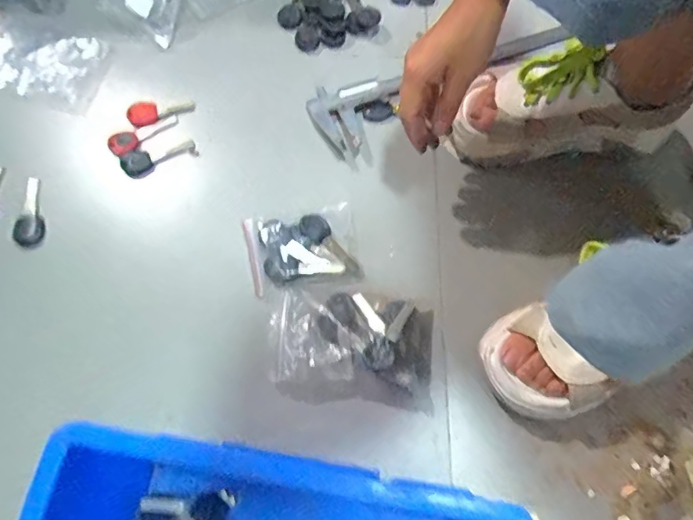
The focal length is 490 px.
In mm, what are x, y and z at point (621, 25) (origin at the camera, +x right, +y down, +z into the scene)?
(170, -145, 296)

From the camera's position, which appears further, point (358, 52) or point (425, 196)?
point (358, 52)

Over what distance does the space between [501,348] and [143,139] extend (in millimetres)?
423

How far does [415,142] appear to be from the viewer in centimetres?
42.5

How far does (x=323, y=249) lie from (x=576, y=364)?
24.9 centimetres

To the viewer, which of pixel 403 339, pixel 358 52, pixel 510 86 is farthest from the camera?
pixel 358 52

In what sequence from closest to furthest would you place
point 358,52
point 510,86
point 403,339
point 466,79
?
point 466,79
point 403,339
point 510,86
point 358,52

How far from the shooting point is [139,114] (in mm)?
542

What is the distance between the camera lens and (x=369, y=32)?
575 millimetres

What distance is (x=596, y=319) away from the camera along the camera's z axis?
0.25 m

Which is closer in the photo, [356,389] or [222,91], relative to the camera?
[356,389]

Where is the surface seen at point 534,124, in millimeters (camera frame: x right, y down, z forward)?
(179, -129, 460)

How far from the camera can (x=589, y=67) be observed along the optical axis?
432 mm

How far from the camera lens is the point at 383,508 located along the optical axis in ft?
1.44

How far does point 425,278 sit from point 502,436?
16.1cm

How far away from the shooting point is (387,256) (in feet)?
1.62

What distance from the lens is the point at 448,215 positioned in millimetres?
506

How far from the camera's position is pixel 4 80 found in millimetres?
551

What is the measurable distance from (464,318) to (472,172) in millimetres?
159

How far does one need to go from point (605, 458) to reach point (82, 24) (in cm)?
76.2

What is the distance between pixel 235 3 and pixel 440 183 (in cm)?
33.2

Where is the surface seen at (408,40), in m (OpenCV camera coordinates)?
(0.076, -0.266, 0.595)

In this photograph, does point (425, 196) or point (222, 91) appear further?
point (222, 91)
